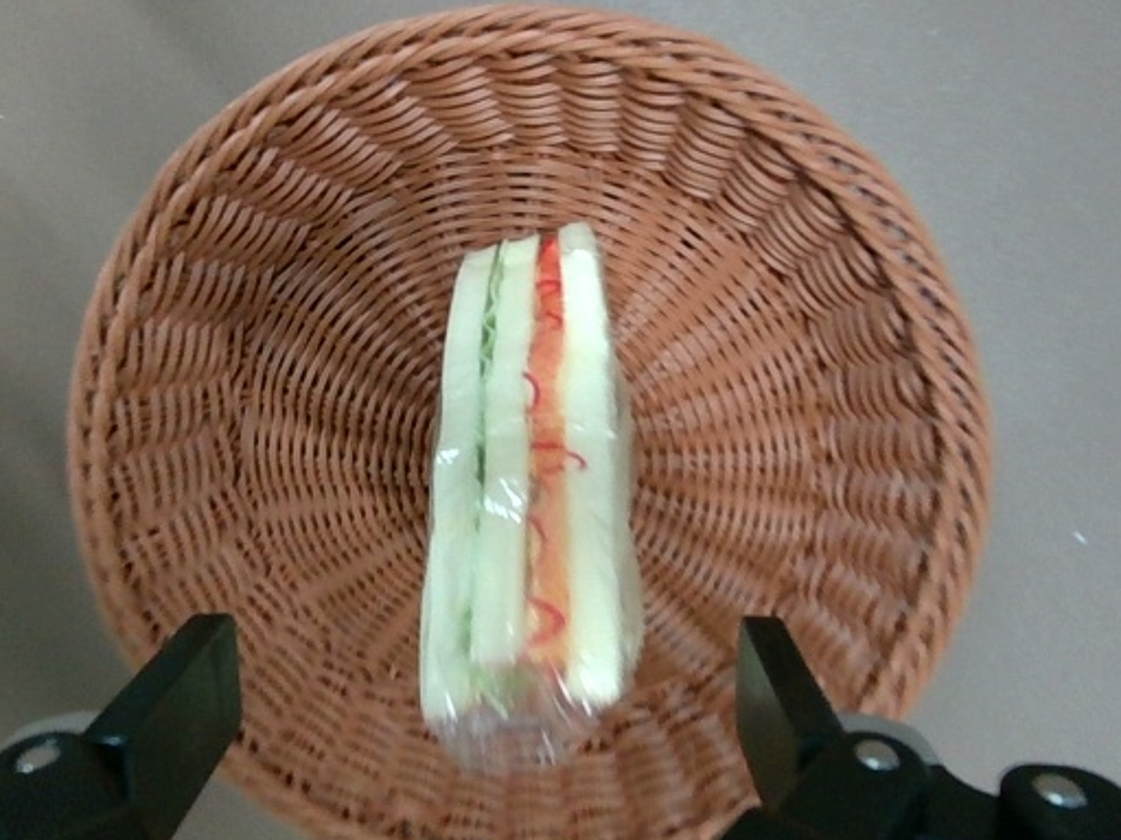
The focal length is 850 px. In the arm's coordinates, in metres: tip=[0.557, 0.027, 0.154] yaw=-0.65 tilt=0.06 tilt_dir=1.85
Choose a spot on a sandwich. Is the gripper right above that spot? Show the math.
Sandwich: at (524, 502)
Spot straight below the gripper: (518, 536)
Gap right in the image ≈ 0.002 m
Gap up in the image ≈ 0.006 m
Image right, in the arm's axes = (cos(yaw), sin(yaw)) = (cos(-0.65), sin(-0.65)) = (0.796, -0.605)
Image up, in the arm's axes = (-sin(yaw), cos(yaw)) = (0.605, 0.796)
Move = gap right × image right + gap up × image up = 0.002 × (0.796, -0.605) + 0.006 × (0.605, 0.796) = (0.005, 0.004) m
New position = tip + move = (0.557, 0.027) + (0.005, 0.004) = (0.562, 0.031) m
Length of the move = √(0.005² + 0.004²) = 0.006 m
Lined up (within 0.02 m)? 0.006 < 0.02, so yes
